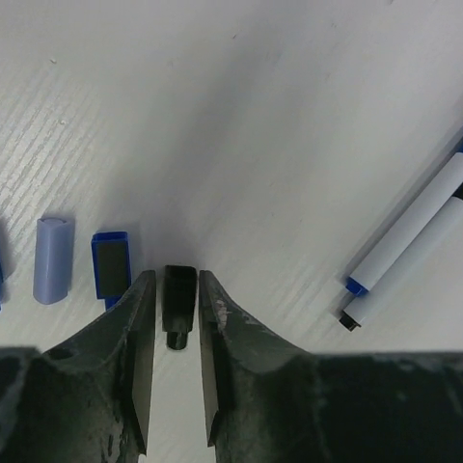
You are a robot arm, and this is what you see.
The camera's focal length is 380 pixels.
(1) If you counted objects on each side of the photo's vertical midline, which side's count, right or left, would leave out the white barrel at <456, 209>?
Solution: Left.
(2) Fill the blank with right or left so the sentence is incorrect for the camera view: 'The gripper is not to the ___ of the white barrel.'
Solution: Left.
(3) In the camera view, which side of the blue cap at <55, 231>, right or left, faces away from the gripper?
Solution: Left.
